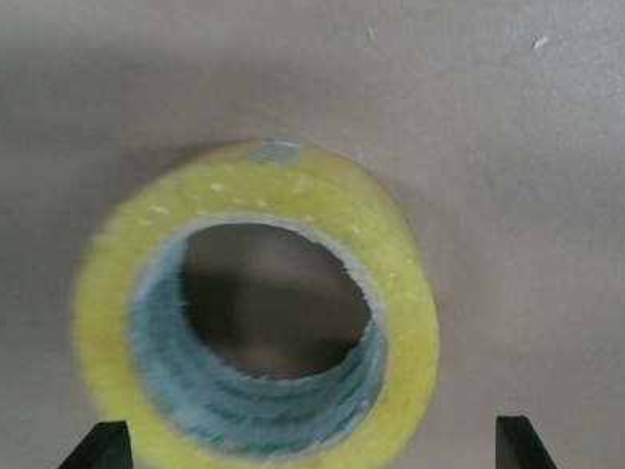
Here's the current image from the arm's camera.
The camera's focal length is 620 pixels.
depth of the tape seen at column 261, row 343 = 9.2 inches
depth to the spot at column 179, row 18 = 8.0 inches
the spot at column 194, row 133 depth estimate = 8.4 inches
